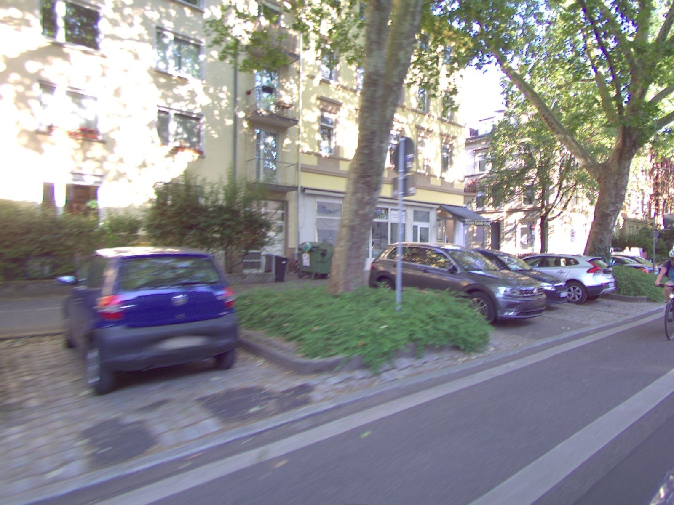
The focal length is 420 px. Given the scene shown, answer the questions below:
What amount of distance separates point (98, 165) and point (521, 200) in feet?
115

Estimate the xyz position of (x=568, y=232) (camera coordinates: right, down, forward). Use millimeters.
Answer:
(21561, -1764, 37785)

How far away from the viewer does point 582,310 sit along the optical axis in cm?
1066

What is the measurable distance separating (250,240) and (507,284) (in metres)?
8.82

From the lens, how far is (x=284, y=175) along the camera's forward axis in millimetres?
19015

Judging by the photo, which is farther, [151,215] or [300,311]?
[151,215]

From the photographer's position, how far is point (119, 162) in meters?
15.0

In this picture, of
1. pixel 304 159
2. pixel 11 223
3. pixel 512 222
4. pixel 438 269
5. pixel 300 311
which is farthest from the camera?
pixel 512 222

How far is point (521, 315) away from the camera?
27.0 ft

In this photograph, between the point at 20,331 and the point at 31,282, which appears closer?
the point at 20,331

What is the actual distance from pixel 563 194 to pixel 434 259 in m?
28.0

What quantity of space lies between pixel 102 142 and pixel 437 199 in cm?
1815

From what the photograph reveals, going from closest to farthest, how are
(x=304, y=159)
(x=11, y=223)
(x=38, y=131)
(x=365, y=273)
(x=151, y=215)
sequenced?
(x=365, y=273)
(x=11, y=223)
(x=151, y=215)
(x=38, y=131)
(x=304, y=159)

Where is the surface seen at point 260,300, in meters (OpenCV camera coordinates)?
(-1.39, 0.85, 7.77)

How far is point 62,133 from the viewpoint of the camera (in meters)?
13.9

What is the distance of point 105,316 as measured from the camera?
451 centimetres

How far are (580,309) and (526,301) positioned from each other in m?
3.96

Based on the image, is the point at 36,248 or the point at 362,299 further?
the point at 36,248

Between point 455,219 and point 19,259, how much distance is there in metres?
22.8

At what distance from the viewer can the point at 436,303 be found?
21.7 ft

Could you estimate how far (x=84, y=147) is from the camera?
14.4 metres

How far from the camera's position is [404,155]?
263 inches

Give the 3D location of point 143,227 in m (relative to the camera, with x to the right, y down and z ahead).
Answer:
(-5.50, -0.69, 12.23)
